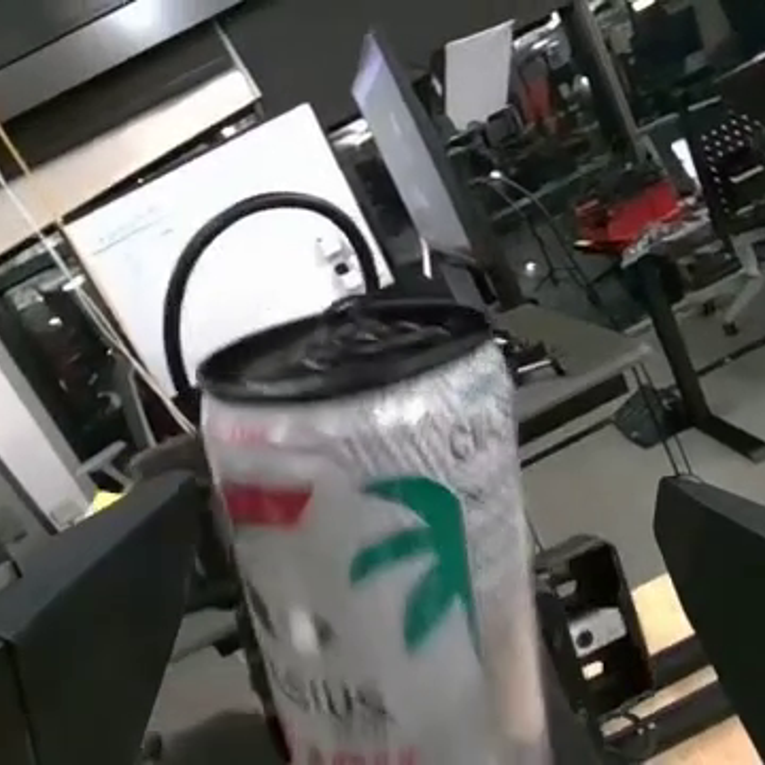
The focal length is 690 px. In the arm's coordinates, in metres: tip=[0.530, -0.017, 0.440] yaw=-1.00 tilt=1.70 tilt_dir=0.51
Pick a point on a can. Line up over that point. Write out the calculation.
Can: at (366, 530)
Where the gripper would land: (445, 498)
Offset right in the image ≈ -0.014 m
Offset up in the image ≈ 0.002 m
Image right, in the arm's axes = (cos(yaw), sin(yaw)) = (cos(-1.00), sin(-1.00)) = (0.540, -0.841)
Image up, in the arm's axes = (-sin(yaw), cos(yaw)) = (0.841, 0.540)
Move = offset right × image right + offset up × image up = -0.014 × (0.540, -0.841) + 0.002 × (0.841, 0.540) = (-0.006, 0.013) m
Target = tip + move = (0.530, -0.017) + (-0.006, 0.013) = (0.524, -0.004) m
Distance to move = √((-0.006)² + 0.013²) = 0.014 m
Already lined up (within 0.02 m)? 0.014 < 0.02, so yes
